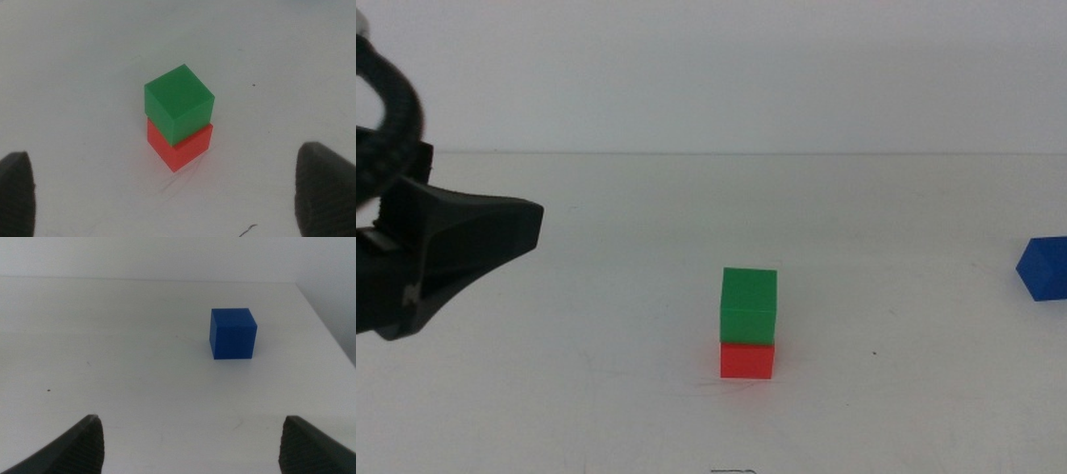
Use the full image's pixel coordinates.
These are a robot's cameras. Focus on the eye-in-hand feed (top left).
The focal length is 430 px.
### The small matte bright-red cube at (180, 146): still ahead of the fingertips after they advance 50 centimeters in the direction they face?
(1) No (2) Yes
1

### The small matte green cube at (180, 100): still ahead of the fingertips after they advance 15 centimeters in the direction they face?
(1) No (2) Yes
2

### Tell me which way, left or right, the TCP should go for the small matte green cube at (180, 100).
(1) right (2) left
1

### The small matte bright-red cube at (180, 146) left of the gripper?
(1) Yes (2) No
2

